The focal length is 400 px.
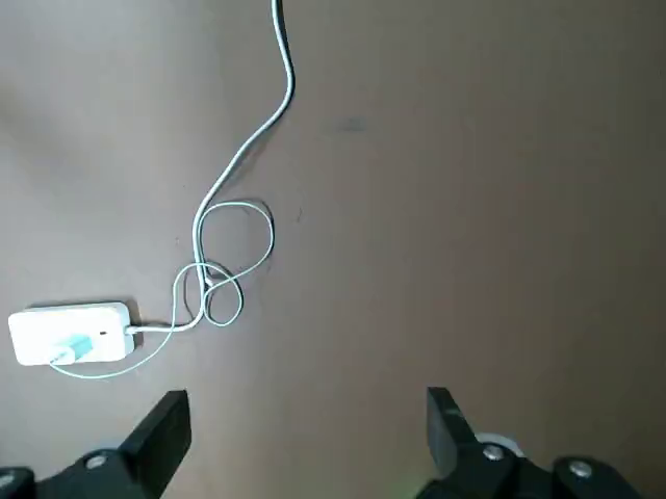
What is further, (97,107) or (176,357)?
(176,357)

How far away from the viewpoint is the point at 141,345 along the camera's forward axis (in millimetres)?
655

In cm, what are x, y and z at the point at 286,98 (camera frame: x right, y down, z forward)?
(-6.8, -21.9, 57.4)

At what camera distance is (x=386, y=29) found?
1.827 feet

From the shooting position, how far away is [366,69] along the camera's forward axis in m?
0.567

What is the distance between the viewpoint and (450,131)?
1.888 ft

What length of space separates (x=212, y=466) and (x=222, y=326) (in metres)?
0.253

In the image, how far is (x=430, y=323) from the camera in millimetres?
625

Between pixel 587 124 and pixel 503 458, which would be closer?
pixel 503 458

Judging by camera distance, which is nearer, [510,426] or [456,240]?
[456,240]

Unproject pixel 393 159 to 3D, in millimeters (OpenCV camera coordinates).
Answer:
(86, -134, 586)

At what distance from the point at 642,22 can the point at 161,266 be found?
0.766 meters

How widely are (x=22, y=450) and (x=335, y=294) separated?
616 millimetres

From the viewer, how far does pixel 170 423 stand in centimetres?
12.4

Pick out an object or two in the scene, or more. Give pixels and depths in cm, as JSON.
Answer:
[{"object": "strip", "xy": [100, 324], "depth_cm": 62.1}]

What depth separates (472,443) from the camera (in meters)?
0.103

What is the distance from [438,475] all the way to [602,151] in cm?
56.6

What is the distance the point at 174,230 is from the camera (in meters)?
0.619
